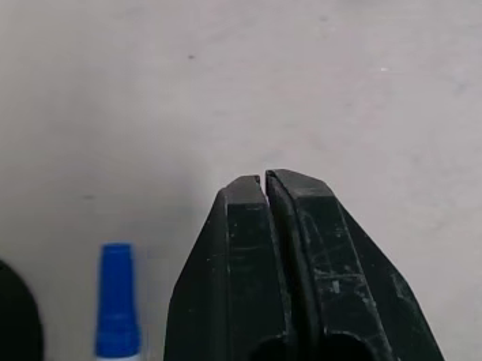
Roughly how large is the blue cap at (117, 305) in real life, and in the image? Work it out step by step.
Real size ~ 2.8 cm
Edges: (117, 244), (117, 357)
Size in pixels = 357 - 244 = 113 px
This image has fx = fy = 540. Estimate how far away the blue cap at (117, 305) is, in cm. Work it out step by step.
Distance from the camera = focal length * real size / size in pixels = 540 * 2.8 / 113 = 13.4 cm
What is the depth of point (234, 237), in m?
0.072
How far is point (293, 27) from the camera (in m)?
0.151
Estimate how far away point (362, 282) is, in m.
0.065
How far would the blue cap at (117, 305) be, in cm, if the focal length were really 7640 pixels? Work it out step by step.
Distance from the camera = focal length * real size / size in pixels = 7640 * 2.8 / 113 = 189.3 cm
